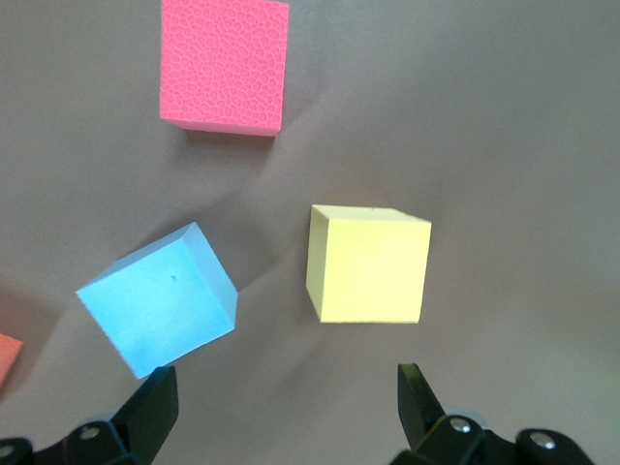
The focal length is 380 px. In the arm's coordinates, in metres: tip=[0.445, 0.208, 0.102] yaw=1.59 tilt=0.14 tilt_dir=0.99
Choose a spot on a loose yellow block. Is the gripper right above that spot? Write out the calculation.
Loose yellow block: at (368, 264)
Spot straight below the gripper: (278, 288)
Error right in the image ≈ 0.049 m
Error up in the image ≈ 0.032 m
Image right, in the arm's axes = (cos(yaw), sin(yaw)) = (cos(1.59), sin(1.59)) = (-0.019, 1.000)
Image up, in the arm's axes = (-sin(yaw), cos(yaw)) = (-1.000, -0.019)
Move = error right * image right + error up * image up = 0.049 * (-0.019, 1.000) + 0.032 * (-1.000, -0.019) = (-0.033, 0.048) m
Target = tip + move = (0.445, 0.208) + (-0.033, 0.048) = (0.412, 0.256) m
Distance to move = sqrt((-0.033)^2 + 0.048^2) = 0.058 m
Lined up (within 0.02 m)? 0.058 >= 0.02, so no
